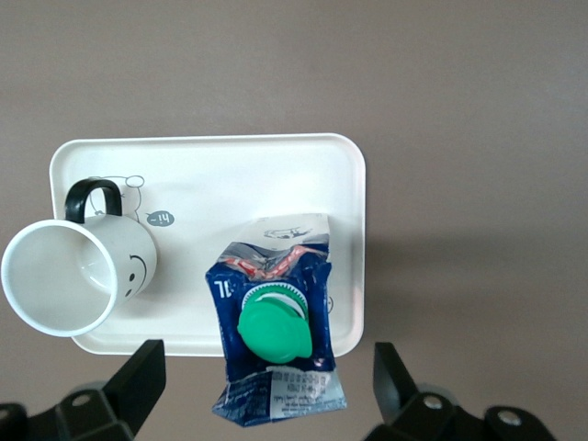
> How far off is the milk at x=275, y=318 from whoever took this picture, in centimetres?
17.3 cm, roughly.
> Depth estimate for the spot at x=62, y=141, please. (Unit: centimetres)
Roughly 35.6 cm.
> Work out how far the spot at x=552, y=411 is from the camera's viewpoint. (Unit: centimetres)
35.9 cm or so.
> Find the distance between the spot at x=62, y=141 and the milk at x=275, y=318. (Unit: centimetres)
Estimated: 31.8 cm.
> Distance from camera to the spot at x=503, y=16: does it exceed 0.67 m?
no
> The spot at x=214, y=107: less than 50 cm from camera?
yes
